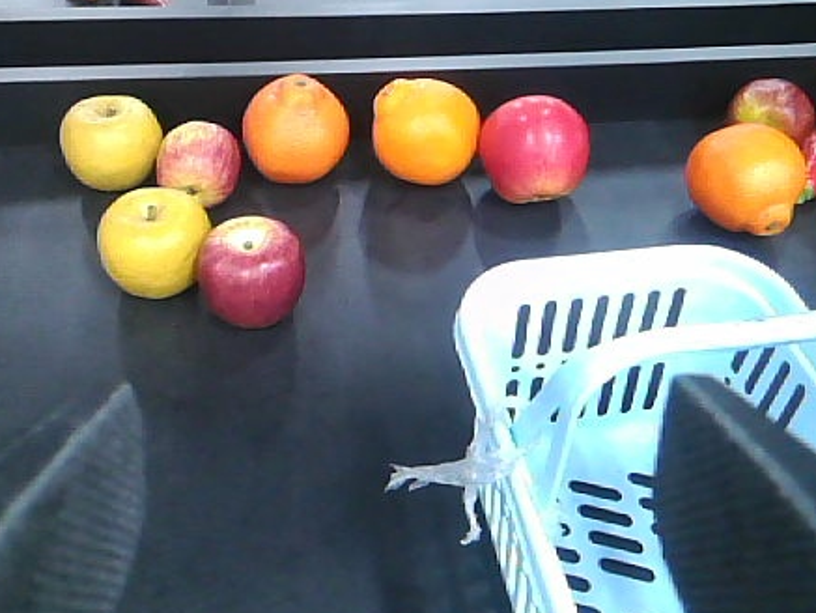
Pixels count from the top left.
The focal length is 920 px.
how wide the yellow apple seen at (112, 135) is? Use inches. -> 3.0
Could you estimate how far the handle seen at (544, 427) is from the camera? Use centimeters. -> 41.6
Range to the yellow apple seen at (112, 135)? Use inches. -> 29.3
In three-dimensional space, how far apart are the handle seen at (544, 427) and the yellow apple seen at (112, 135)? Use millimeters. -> 471
